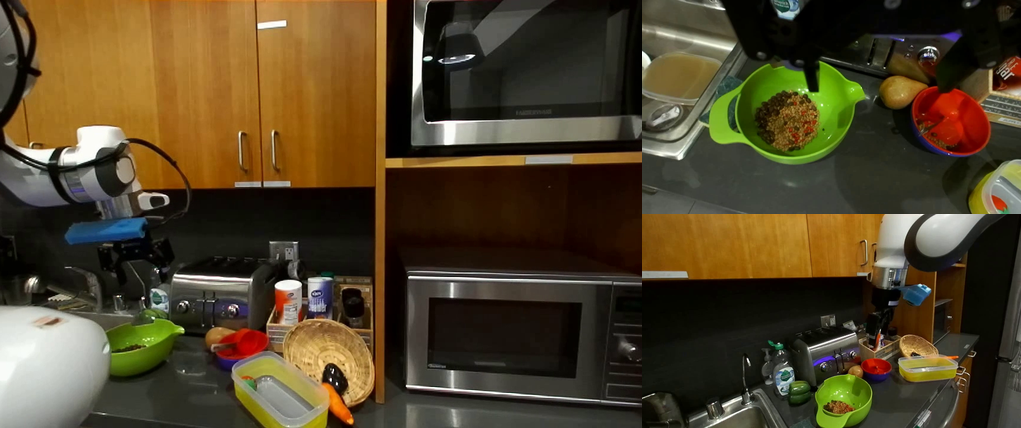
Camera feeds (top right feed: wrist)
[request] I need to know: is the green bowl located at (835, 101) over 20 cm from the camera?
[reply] Yep.
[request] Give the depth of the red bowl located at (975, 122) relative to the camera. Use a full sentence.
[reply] The depth of the red bowl located at (975, 122) is 38.9 cm.
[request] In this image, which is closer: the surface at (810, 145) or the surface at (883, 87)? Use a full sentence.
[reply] Of the surface at (810, 145) and the surface at (883, 87), the shallower in depth is the surface at (810, 145).
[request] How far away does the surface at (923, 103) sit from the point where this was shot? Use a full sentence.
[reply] The distance between the camera and the surface at (923, 103) comes out to 40.9 cm.
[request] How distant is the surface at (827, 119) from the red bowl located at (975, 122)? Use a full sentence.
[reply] The distance from the red bowl located at (975, 122) to the surface at (827, 119) is 26.4 cm.
